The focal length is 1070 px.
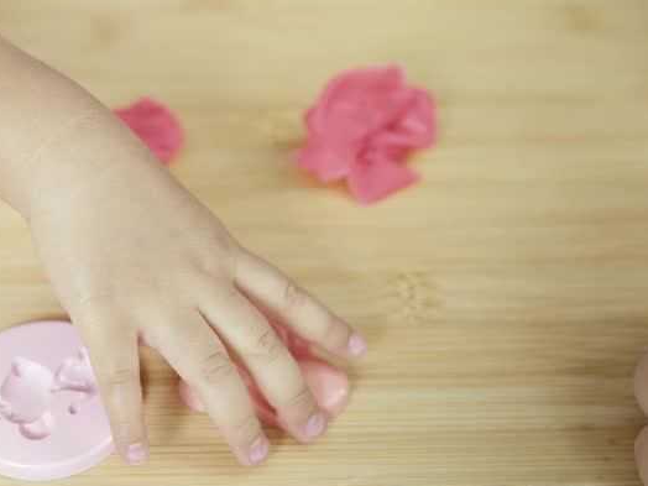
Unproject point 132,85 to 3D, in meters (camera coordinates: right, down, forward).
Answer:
(-0.12, -0.10, 0.64)

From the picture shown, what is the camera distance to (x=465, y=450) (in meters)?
0.47

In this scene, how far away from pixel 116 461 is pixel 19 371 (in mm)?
64

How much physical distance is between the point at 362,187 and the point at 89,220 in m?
0.18

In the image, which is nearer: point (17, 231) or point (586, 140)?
point (17, 231)

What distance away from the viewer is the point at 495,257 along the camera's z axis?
0.56 meters

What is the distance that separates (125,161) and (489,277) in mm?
196

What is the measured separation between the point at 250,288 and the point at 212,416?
0.19 feet

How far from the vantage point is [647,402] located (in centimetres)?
47

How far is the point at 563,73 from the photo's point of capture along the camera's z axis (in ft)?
2.26

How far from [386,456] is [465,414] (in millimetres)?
44

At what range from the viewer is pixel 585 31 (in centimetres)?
73

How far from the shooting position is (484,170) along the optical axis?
24.1 inches

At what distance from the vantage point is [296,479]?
448mm

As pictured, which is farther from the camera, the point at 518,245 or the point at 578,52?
the point at 578,52

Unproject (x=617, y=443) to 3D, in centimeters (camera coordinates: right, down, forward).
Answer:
(12, 8, 48)

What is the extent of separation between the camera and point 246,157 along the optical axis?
1.99ft

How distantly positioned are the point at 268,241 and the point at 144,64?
6.6 inches

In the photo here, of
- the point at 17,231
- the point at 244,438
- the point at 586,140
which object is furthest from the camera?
the point at 586,140

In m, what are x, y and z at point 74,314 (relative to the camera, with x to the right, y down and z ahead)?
(-0.10, 0.03, 0.44)

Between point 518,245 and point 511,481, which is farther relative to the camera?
point 518,245

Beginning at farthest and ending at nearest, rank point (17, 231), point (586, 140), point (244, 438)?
point (586, 140) → point (17, 231) → point (244, 438)

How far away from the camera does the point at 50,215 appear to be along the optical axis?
449 millimetres
